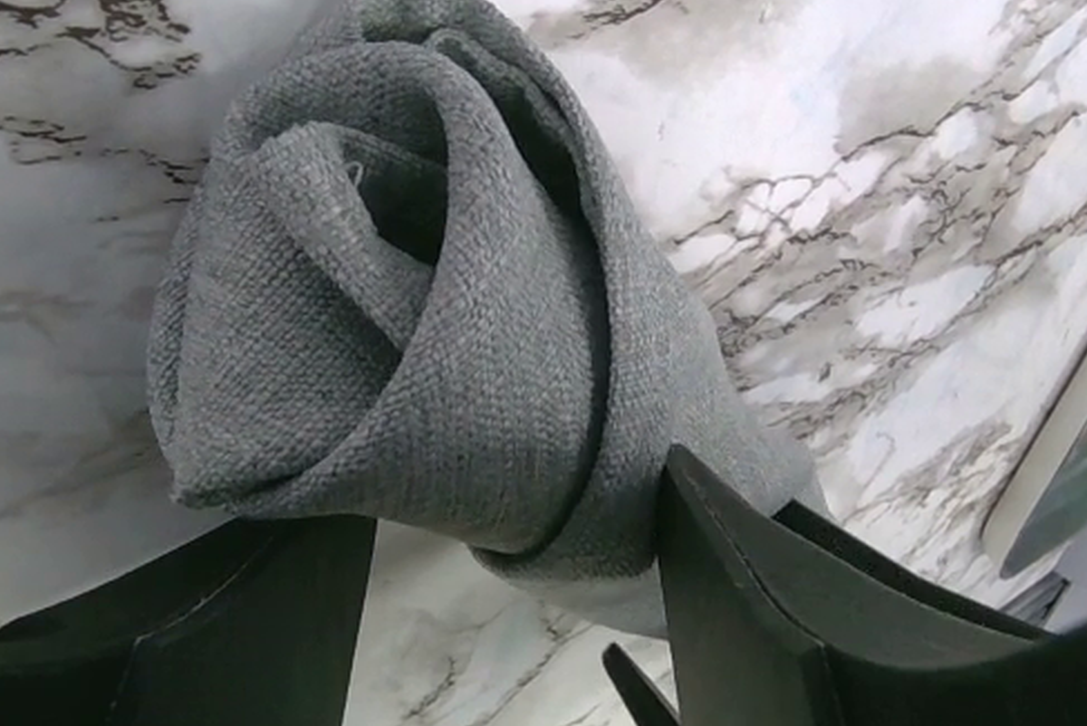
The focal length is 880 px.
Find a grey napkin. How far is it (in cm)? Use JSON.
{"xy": [409, 318], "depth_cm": 10.1}
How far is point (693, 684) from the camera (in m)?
0.11
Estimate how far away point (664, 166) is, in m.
0.17
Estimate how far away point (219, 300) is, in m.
0.10
